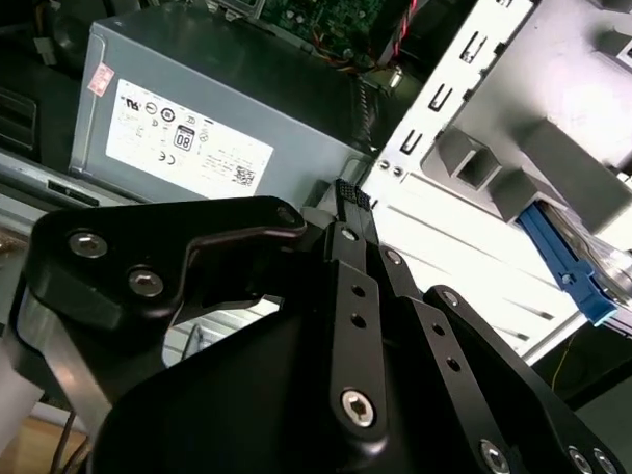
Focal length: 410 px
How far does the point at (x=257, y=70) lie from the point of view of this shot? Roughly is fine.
Approximately 22 cm.
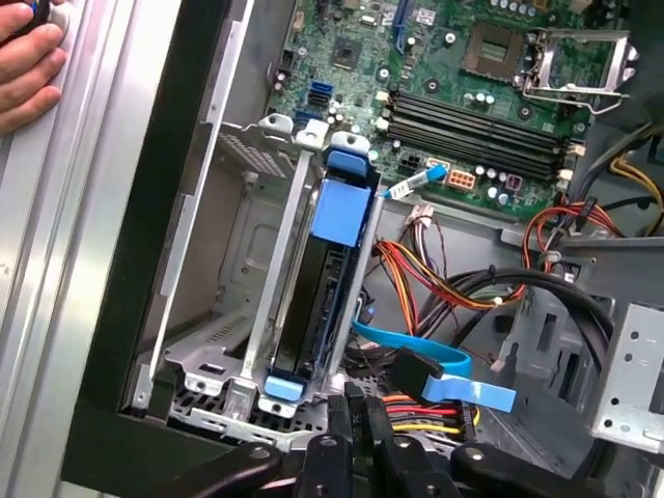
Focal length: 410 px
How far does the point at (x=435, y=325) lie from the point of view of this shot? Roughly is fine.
Approximately 28 cm.
